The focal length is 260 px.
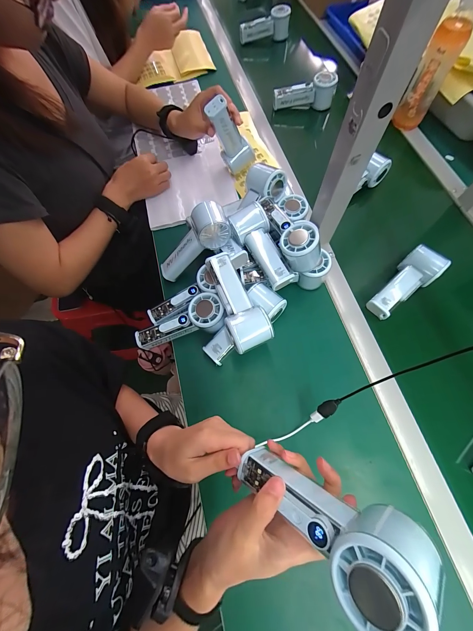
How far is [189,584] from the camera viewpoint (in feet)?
0.781

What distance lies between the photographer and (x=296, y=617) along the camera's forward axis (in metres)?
0.324

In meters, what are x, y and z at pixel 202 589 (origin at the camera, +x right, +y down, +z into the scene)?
(-0.030, 0.240, 0.224)

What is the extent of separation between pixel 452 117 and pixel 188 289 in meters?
0.729

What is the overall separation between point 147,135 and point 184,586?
0.825 m

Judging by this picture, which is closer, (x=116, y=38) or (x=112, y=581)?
(x=112, y=581)

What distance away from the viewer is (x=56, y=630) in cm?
18.5

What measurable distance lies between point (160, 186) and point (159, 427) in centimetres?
47.8

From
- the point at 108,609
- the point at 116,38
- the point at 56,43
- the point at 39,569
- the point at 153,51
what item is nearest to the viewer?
the point at 39,569

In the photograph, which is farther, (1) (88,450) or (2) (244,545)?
(1) (88,450)

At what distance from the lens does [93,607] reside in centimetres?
22.0

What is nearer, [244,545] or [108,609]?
[244,545]

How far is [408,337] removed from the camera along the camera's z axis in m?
0.730

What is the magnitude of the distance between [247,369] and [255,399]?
0.169 ft

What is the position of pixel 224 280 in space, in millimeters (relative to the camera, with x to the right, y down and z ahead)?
(-18, -54, 392)

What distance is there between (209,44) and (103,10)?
34.8 centimetres

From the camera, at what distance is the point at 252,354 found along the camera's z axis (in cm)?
44.3

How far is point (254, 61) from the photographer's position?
883mm

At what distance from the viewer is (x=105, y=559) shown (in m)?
0.246

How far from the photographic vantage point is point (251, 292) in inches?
16.30

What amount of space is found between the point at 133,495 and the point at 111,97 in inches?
32.27

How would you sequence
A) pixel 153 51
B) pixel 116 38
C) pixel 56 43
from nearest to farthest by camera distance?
pixel 56 43 < pixel 116 38 < pixel 153 51

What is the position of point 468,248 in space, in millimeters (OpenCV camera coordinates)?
(533, -153, 586)
